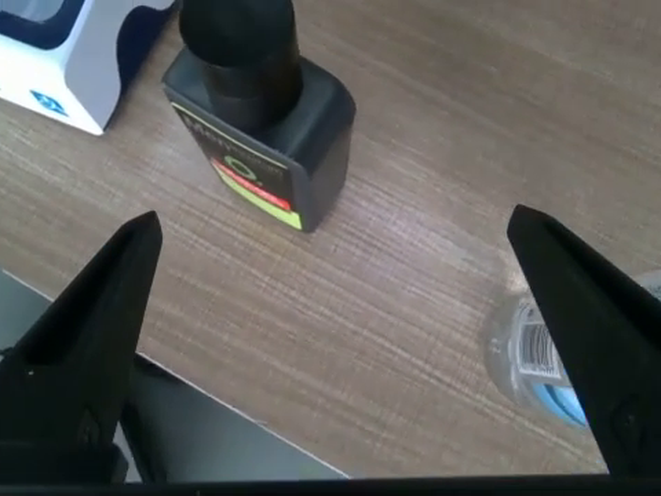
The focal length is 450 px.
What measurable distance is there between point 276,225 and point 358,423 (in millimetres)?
113

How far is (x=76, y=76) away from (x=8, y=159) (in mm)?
80

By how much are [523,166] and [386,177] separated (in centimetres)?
7.8

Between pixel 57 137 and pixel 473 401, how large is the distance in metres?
0.28

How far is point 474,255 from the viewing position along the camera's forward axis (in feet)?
0.82

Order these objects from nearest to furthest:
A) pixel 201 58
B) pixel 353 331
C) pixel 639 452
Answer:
pixel 639 452, pixel 201 58, pixel 353 331

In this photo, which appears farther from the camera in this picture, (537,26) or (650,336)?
(537,26)

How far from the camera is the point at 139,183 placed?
25.0 centimetres

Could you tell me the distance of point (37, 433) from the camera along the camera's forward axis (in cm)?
6.3

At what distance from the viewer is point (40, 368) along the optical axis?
2.79 inches

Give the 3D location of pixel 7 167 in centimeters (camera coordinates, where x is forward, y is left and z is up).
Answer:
(24.8, 19.0, 4.8)

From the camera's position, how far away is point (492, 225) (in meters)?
0.25

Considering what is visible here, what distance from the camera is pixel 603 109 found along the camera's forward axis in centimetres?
26.7

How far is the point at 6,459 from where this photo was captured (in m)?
0.06

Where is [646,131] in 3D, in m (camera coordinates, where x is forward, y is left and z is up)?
(0.266, -0.179, 0.066)

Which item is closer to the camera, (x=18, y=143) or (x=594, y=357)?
(x=594, y=357)

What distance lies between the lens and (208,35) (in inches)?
4.67
